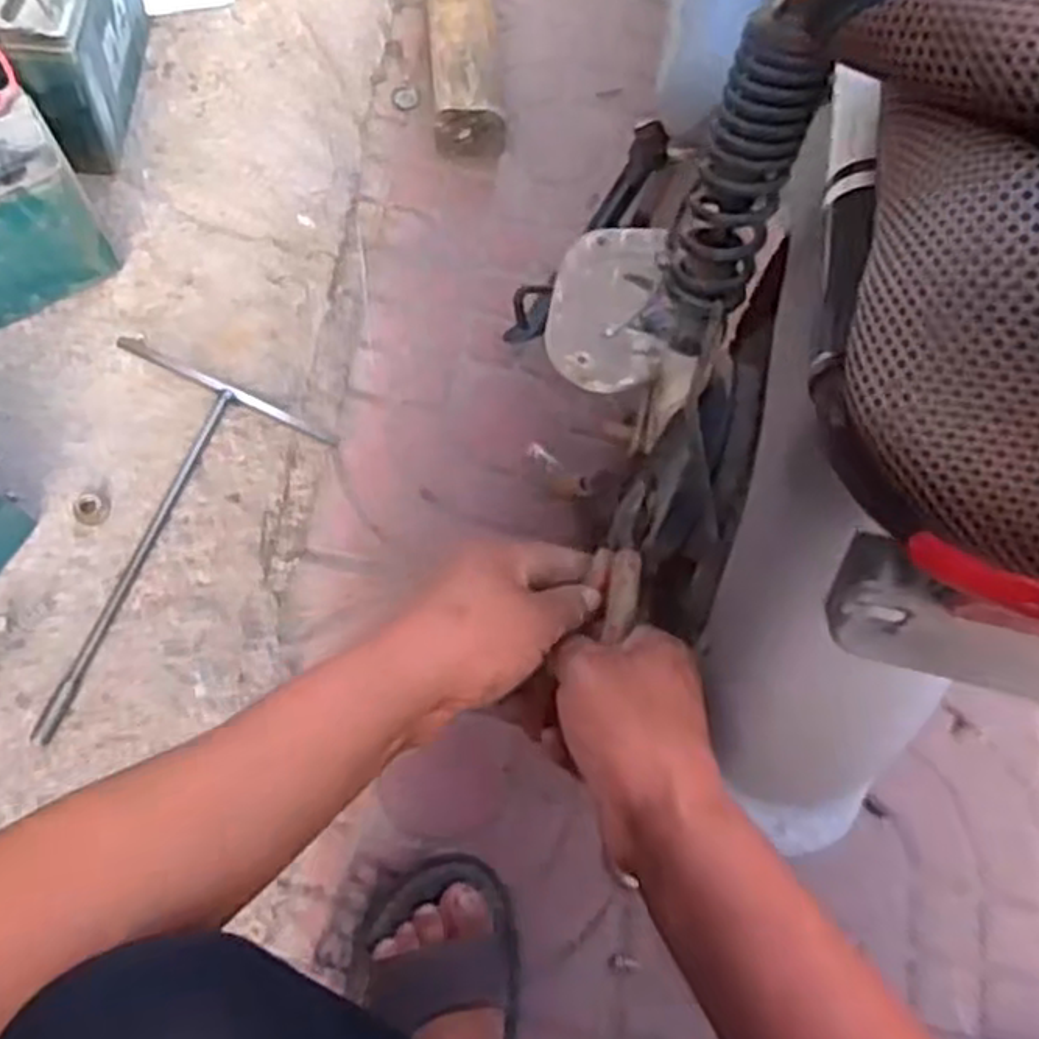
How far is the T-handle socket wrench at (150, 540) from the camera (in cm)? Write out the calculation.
Edges: (325, 431), (30, 741)
Physical size across the line of sight ≈ 32.6 cm
Apparent size = √((325 − 30)² + (741 − 431)²) = 428 px
Focal length ≈ 1010 px
Depth = focal length × physical size ÷ apparent size = 1010 × 32.6 ÷ 428 = 76.9 cm
